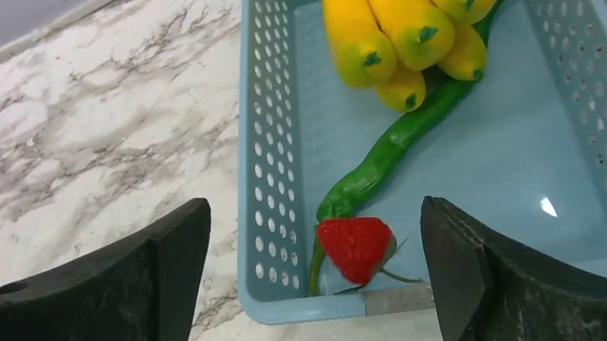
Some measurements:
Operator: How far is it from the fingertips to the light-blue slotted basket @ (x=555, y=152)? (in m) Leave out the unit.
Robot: 0.196
